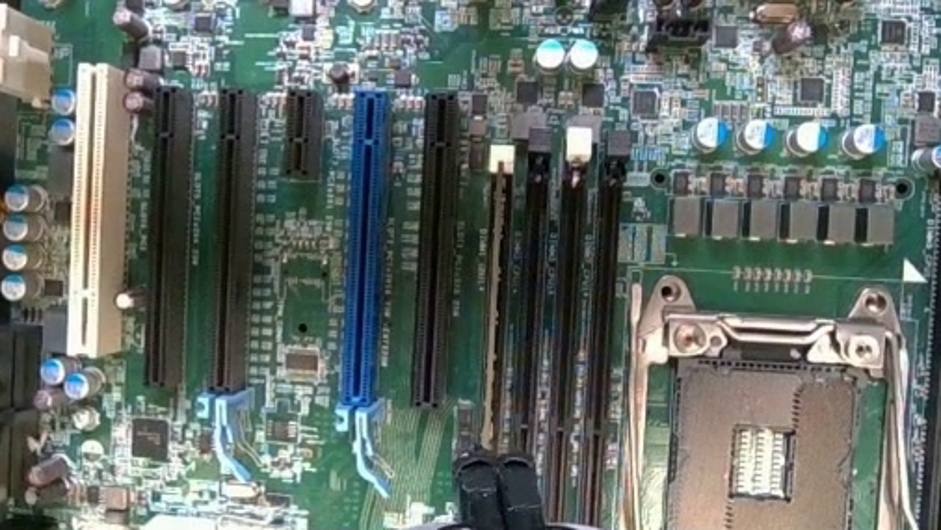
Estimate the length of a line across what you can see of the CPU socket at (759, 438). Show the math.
Physical size ~ 7.5 cm
Opposite edges: (625, 431), (906, 447)
Apparent size = sqrt((906 - 625)**2 + (447 - 431)**2) = 281 px
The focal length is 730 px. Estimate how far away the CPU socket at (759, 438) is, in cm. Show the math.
Depth = focal length * physical size / apparent size = 730 * 7.5 / 281 = 19.5 cm
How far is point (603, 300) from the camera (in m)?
0.205
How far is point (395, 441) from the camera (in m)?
0.218
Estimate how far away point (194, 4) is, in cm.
22.2
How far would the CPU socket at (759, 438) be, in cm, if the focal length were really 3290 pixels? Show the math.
Depth = focal length * physical size / apparent size = 3290 * 7.5 / 281 = 87.8 cm
